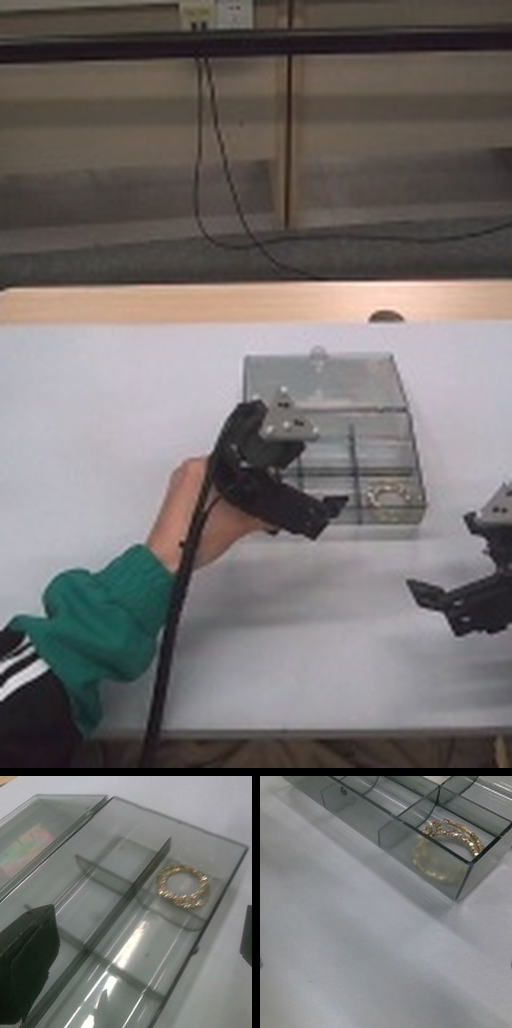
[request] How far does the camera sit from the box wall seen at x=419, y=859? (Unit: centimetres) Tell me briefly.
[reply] About 15.2 centimetres.
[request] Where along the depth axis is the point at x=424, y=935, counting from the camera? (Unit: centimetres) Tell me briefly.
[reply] I'd say 15.3 centimetres.
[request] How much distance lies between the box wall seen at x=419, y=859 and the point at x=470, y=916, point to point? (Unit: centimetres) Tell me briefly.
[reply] Around 4.5 centimetres, point to point.
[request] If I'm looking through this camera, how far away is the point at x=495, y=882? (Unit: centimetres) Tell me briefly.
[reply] Around 17.2 centimetres.
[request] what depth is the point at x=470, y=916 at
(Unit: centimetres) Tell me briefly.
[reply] Its depth is about 15.9 centimetres.
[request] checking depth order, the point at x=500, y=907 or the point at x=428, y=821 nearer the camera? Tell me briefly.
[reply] The nearer one is the point at x=500, y=907.
